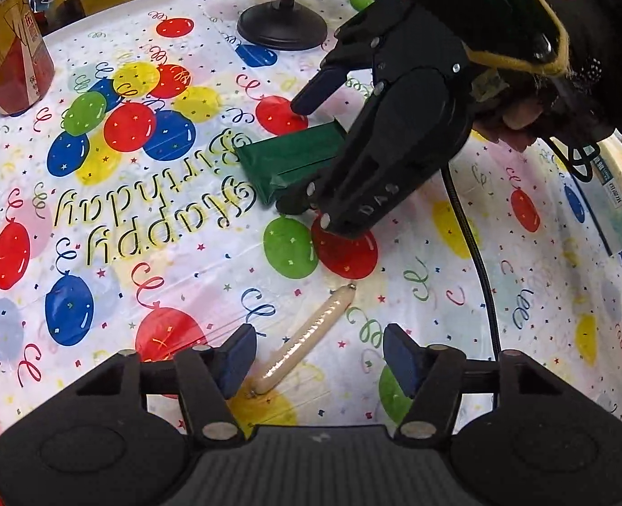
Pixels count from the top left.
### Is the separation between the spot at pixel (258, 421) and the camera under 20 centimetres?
yes

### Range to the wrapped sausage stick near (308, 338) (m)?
0.193 metres

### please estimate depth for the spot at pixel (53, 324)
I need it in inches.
6.4 inches

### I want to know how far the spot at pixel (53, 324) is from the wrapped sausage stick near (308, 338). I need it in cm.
16.1 centimetres

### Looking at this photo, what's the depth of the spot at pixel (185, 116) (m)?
0.238 metres

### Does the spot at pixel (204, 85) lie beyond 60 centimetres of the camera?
no

